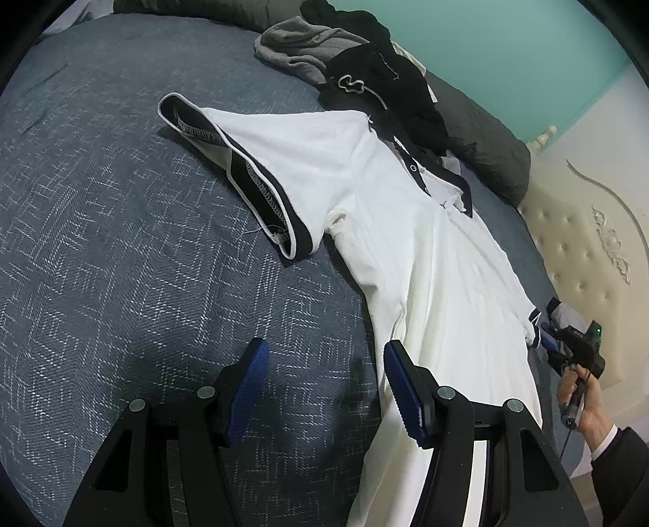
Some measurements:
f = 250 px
Between point (518, 163) and point (284, 175), the one that comes first in depth is point (284, 175).
The straight-line distance between point (284, 175) and point (518, 163) is 110.4 centimeters.
Point (455, 175) has a depth from the camera of 43.5 centimeters.
Between point (335, 364) and point (417, 339), the one more in the foreground is point (335, 364).
Checking point (139, 218) against point (265, 122), the farther from the camera turns out to be point (265, 122).
